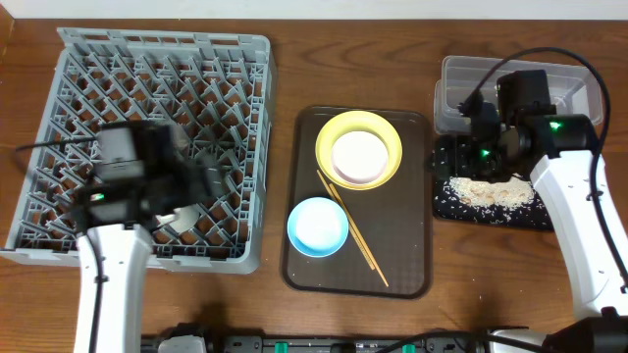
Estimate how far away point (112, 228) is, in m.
0.473
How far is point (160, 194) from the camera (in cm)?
54.5
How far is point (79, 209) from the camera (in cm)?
49.9
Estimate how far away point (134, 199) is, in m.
0.489
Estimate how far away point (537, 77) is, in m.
0.576
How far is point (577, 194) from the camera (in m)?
0.467
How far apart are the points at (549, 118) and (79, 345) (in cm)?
55.2
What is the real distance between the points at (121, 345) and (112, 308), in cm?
3.7
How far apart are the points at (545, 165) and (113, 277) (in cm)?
47.3
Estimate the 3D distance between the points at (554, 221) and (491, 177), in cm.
19.5
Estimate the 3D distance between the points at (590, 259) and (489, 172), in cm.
23.6
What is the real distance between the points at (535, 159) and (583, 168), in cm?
4.9
